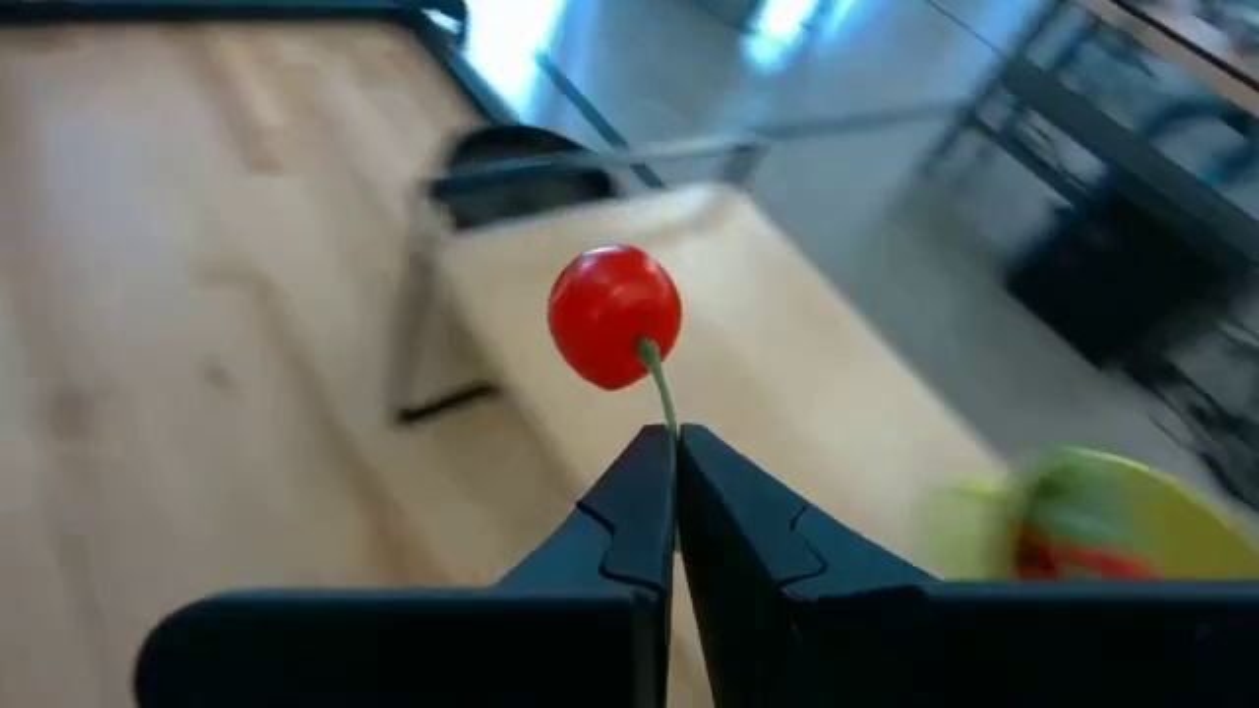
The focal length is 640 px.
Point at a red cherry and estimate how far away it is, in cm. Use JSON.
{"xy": [614, 307], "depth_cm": 11.1}
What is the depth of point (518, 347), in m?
0.260
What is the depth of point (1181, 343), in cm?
222.5
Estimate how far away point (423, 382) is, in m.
0.406
